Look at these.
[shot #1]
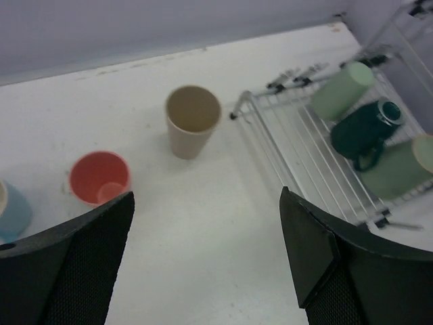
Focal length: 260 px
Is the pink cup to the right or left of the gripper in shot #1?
Left.
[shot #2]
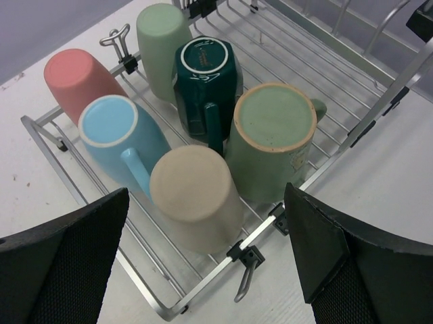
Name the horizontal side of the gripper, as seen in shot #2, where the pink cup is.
Left.
